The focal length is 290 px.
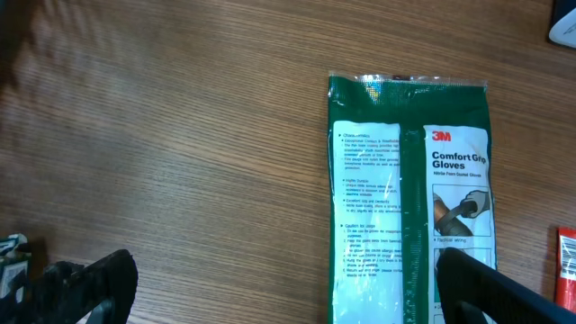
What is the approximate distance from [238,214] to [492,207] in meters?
0.20

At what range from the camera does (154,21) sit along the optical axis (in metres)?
0.24

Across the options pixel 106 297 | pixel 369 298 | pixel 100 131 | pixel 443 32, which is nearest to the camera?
pixel 106 297

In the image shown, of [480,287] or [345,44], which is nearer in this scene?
[480,287]

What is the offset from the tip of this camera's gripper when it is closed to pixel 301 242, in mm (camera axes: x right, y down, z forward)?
(11, 29, 133)

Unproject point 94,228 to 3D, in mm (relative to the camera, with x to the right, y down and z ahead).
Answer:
(-149, 50, 222)

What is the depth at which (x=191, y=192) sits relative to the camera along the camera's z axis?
0.752ft

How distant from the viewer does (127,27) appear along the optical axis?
0.799 ft

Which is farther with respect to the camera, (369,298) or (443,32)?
(443,32)

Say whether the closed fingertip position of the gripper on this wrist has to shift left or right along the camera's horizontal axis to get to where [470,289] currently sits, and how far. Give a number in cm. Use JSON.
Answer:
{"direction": "right", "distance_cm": 4.9}

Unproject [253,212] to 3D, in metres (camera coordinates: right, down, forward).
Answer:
(-0.028, 0.039, 0.230)

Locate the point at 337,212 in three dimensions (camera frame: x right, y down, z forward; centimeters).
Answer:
(3.6, 3.7, 21.9)

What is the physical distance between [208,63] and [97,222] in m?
0.15

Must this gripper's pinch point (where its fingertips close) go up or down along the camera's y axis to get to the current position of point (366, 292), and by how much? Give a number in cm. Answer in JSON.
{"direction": "down", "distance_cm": 6.0}

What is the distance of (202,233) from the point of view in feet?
0.74

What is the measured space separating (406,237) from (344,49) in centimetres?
16.2

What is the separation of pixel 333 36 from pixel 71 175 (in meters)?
0.24

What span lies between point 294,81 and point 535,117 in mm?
211

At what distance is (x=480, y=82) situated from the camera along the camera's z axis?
0.25m

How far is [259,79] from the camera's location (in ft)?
0.80

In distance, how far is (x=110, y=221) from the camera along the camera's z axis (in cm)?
22.4

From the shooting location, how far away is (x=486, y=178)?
0.754 ft

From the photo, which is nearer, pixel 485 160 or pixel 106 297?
pixel 106 297

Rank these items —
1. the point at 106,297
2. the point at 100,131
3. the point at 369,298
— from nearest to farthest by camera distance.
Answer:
the point at 106,297 < the point at 369,298 < the point at 100,131

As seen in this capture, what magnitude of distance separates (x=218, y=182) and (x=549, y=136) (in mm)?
284

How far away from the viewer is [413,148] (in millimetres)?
228

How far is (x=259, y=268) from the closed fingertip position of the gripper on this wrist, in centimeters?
13.9
